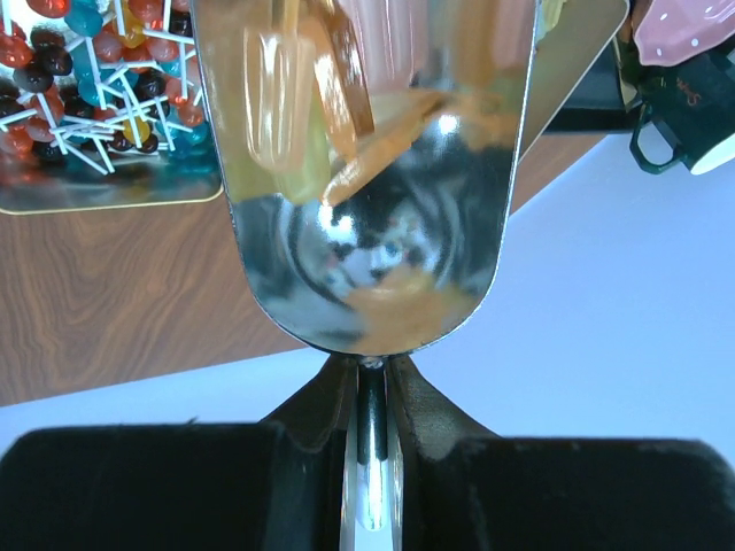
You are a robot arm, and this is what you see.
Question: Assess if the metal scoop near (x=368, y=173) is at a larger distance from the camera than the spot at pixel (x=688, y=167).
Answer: no

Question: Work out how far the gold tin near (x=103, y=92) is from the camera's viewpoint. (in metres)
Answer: From the lens, the gold tin near (x=103, y=92) is about 0.226 m away.

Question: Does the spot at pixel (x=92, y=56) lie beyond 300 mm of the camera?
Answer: no

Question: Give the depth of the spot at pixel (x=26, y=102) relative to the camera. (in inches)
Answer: From the viewpoint of this photo, the spot at pixel (x=26, y=102) is 8.7 in away.

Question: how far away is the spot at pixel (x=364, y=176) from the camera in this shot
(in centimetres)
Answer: The distance from the camera to the spot at pixel (x=364, y=176) is 11.0 cm.

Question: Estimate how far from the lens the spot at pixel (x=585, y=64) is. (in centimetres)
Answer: The spot at pixel (x=585, y=64) is at a depth of 31.4 cm.

